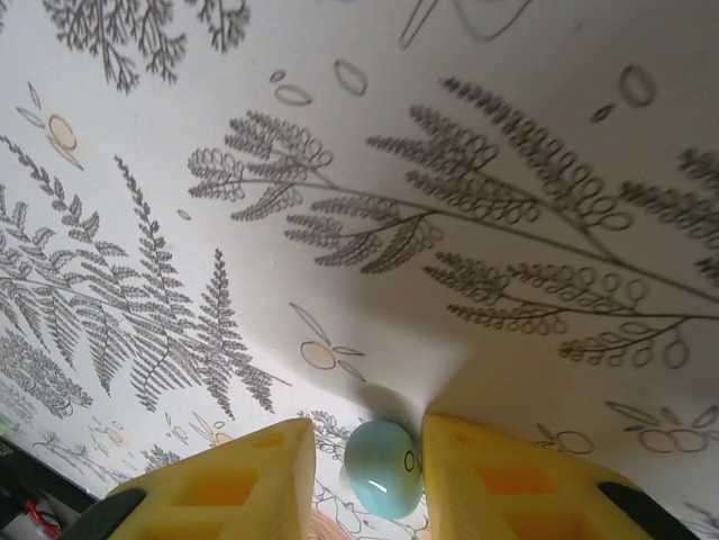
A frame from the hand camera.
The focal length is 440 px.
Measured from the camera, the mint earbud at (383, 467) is 0.09 m away.
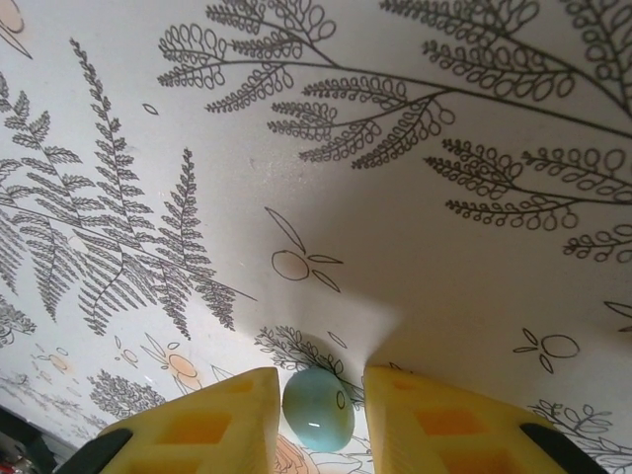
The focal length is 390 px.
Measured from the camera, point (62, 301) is 0.13 m away.
